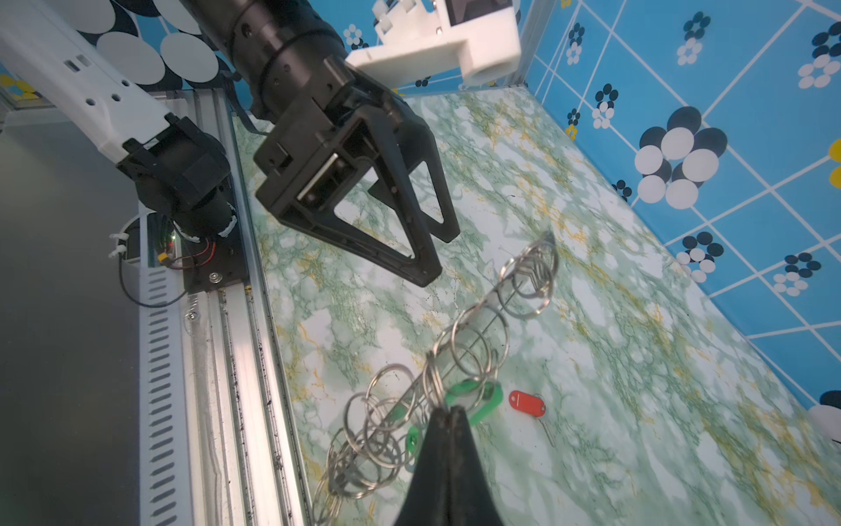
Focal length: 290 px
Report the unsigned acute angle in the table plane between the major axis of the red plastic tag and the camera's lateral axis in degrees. 21°
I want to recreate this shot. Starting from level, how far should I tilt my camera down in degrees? 59°
